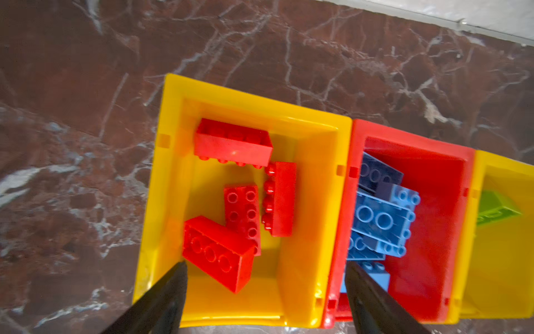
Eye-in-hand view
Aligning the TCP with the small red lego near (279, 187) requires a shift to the right.
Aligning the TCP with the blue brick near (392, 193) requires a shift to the right.
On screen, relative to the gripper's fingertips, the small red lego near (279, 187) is higher.
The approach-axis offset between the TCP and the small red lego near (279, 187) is 8.6 centimetres.
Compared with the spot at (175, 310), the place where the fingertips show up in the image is higher.
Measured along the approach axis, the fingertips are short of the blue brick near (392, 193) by 8.9 centimetres.
